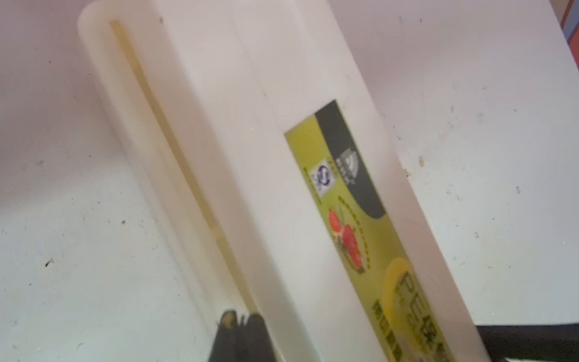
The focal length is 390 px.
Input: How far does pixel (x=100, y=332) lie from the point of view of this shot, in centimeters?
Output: 17.9 centimeters.
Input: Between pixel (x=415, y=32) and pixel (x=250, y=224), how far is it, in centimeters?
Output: 27.6 centimeters.
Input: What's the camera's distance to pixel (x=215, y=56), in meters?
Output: 0.109 meters.
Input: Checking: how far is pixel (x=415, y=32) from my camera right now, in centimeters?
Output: 32.9 centimeters.
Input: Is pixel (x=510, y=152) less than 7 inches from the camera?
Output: No.
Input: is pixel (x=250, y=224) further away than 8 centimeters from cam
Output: Yes.
